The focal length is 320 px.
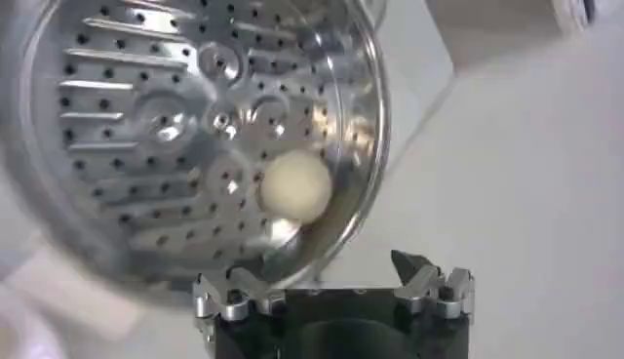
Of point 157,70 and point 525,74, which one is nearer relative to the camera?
point 157,70

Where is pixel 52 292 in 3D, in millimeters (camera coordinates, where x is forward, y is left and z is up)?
(201, 168, -69)

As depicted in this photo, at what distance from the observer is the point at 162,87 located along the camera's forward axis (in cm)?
26.8

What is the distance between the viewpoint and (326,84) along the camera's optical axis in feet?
1.122

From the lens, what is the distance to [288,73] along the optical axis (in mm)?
328

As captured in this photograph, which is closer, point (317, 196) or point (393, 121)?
point (317, 196)

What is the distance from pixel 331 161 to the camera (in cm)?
35.0

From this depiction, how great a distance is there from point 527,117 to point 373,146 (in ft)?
1.190

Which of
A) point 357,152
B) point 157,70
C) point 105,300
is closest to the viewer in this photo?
point 105,300

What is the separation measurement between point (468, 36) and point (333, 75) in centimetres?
68.9

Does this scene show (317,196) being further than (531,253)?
No

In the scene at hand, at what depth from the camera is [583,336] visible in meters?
0.286

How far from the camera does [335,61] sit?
0.333 meters

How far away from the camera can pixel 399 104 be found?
2.128ft

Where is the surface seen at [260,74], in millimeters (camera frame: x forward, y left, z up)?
(314, 53, 108)

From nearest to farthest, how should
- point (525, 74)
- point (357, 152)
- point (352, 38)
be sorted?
point (352, 38) < point (357, 152) < point (525, 74)

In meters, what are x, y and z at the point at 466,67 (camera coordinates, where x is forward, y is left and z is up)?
(0.741, -0.358, 0.273)

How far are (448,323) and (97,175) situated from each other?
10.25 inches

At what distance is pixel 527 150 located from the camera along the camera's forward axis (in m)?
0.475

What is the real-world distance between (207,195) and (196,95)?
0.091 meters

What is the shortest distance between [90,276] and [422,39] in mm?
707

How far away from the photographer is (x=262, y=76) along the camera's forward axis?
1.035ft

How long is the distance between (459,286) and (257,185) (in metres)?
0.228
